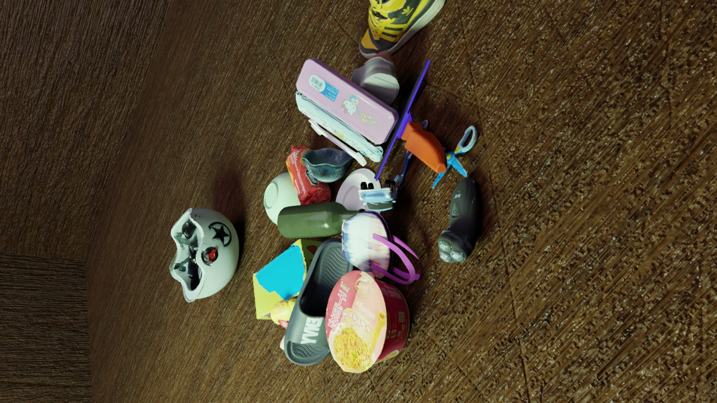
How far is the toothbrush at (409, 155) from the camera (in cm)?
96.6
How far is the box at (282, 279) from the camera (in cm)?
117.5
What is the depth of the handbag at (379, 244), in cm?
94.3
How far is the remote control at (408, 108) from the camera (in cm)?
100.5
